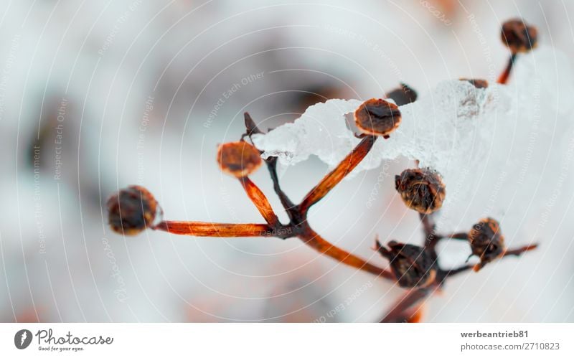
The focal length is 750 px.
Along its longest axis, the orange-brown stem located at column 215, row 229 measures 0.014 m.
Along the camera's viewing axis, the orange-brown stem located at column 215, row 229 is 0.089 m out.
